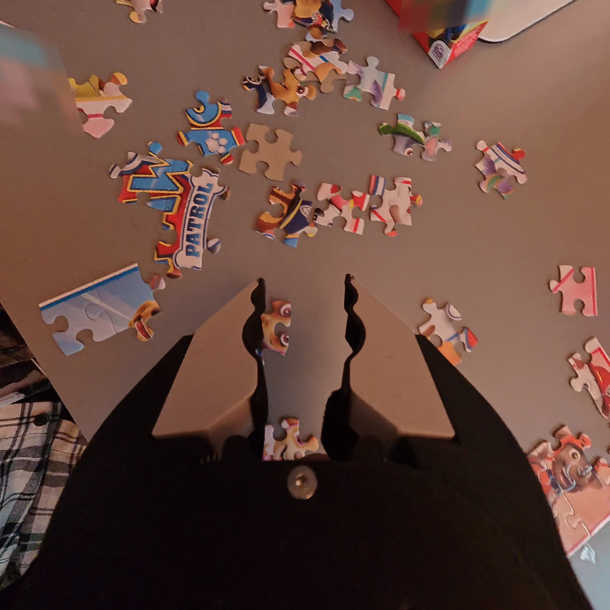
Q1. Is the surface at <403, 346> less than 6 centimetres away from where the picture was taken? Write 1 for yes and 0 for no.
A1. 0

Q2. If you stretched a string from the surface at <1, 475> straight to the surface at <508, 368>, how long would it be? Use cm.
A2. Close to 42.8 centimetres.

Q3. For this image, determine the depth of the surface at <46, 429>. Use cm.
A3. Maybe 24.7 centimetres.

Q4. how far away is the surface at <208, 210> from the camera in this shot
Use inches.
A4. Looks like 7.4 inches.

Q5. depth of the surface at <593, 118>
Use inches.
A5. It's 9.1 inches away.

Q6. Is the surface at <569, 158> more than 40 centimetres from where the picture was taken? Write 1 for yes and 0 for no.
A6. 0

